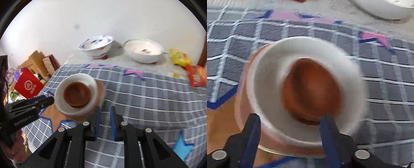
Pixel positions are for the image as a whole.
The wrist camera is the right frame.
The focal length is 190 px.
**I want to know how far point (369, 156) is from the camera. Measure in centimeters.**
Approximately 7.9 cm.

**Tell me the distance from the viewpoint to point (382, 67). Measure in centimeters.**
Approximately 31.8 cm.

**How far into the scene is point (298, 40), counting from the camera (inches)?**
Approximately 8.1 in.

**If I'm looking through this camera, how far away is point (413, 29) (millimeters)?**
Approximately 412 mm.

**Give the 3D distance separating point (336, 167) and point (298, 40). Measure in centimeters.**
Approximately 15.5 cm.

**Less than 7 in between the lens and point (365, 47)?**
No.

